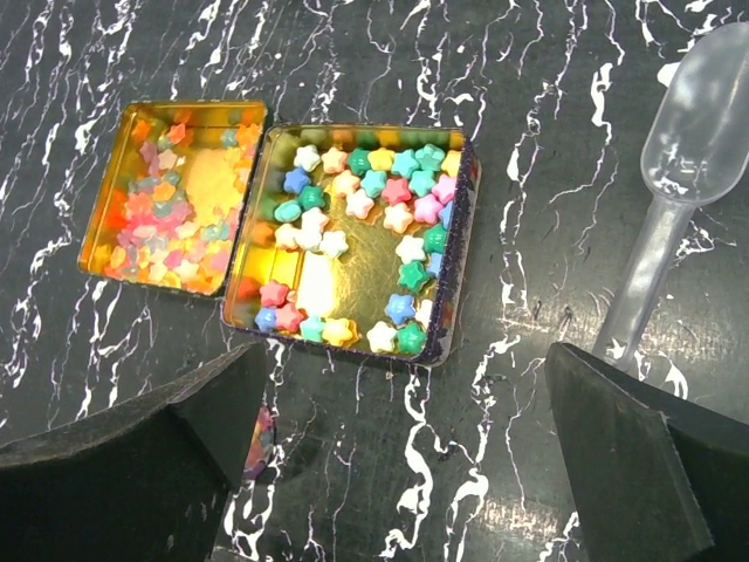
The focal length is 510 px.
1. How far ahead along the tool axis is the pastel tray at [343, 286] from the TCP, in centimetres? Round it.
Close to 19 centimetres.
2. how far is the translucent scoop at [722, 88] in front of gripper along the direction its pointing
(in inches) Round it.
It's 8 inches.
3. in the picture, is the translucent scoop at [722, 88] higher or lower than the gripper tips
The translucent scoop at [722, 88] is higher in the picture.
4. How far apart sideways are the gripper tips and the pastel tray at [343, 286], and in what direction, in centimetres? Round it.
I'd say 5 centimetres left.
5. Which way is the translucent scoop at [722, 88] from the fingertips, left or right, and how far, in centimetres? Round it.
Approximately 20 centimetres right.
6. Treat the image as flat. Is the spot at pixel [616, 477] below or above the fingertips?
The spot at pixel [616, 477] appears below the fingertips in the image.
